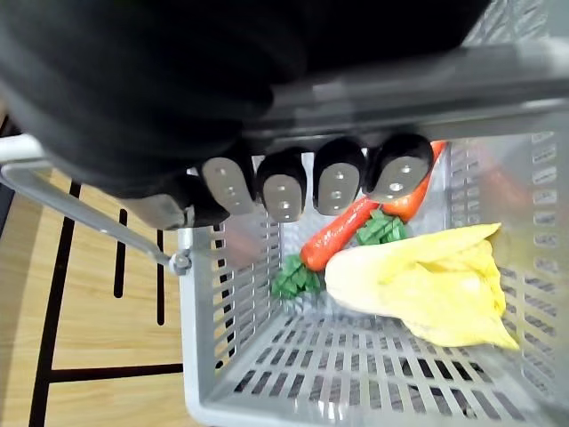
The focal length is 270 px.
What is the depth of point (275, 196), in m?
0.085
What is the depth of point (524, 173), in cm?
17.6
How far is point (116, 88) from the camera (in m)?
0.048
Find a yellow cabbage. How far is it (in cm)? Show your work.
Location: (426, 284)
Opposite edges: (411, 238), (425, 340)
Size in the image = √((425 − 411)² + (340 − 238)²) = 103 px
True size ≈ 9.9 cm
Depth = focal length × true size / size in the image = 270 × 9.9 / 103 = 26.0 cm
